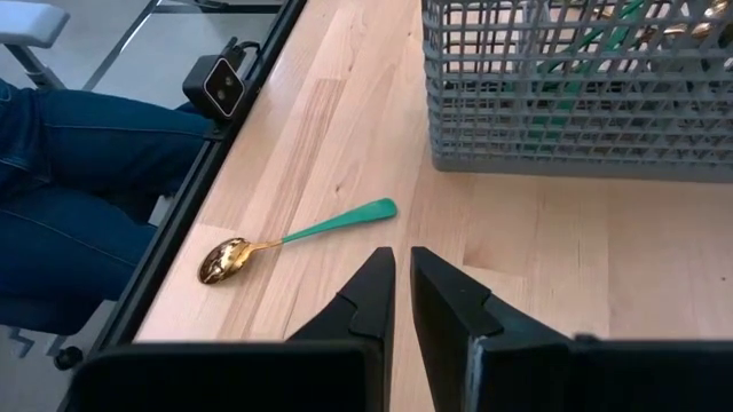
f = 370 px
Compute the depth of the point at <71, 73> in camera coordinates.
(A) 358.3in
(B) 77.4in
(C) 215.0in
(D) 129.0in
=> B
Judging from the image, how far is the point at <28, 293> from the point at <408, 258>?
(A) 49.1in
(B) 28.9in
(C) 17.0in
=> B
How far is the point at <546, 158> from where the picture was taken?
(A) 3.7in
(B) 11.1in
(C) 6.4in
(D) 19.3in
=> B
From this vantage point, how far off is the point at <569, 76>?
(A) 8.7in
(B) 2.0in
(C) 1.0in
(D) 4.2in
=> A
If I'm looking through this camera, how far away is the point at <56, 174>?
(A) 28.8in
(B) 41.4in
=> A
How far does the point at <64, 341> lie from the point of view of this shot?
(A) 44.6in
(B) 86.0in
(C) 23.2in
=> A
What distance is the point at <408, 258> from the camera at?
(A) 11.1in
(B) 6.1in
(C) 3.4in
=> A
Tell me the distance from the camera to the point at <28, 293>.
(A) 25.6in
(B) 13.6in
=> A
